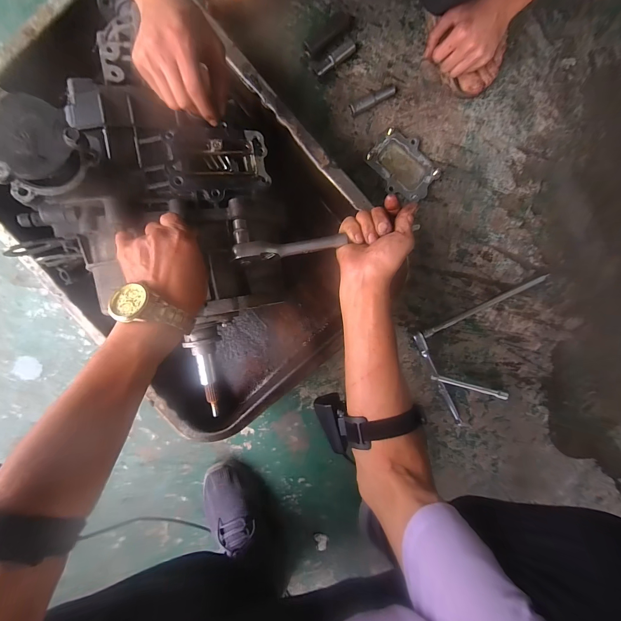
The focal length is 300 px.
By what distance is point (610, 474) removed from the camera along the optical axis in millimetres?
552

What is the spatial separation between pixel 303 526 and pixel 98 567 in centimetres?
43.7

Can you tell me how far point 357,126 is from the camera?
51.7cm

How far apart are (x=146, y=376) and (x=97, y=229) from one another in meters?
0.19

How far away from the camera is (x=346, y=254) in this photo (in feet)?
1.19

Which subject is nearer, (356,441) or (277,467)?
(356,441)

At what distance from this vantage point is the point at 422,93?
0.51 metres

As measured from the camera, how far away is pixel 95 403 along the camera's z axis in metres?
0.24

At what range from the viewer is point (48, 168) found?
10.80 inches

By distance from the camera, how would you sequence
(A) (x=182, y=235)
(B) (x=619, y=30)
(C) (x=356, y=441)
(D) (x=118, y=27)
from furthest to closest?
(B) (x=619, y=30) → (D) (x=118, y=27) → (C) (x=356, y=441) → (A) (x=182, y=235)

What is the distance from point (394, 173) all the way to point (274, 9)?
33.6cm

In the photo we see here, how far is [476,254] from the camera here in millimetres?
531

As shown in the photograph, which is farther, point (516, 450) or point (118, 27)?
point (516, 450)

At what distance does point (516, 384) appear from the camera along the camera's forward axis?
55.3cm

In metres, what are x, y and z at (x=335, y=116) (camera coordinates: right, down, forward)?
(0.043, -0.339, 0.518)

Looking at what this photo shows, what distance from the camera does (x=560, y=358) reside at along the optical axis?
539 mm

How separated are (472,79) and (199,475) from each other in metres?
0.85

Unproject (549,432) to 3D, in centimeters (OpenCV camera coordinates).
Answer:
(44.4, 22.7, 55.0)

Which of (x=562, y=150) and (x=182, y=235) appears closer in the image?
(x=182, y=235)

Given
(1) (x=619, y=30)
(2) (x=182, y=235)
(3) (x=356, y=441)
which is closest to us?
(2) (x=182, y=235)

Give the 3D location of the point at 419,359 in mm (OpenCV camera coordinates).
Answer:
(202, 91, 549)

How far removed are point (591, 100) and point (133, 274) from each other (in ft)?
2.49

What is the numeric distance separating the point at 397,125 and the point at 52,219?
521 mm
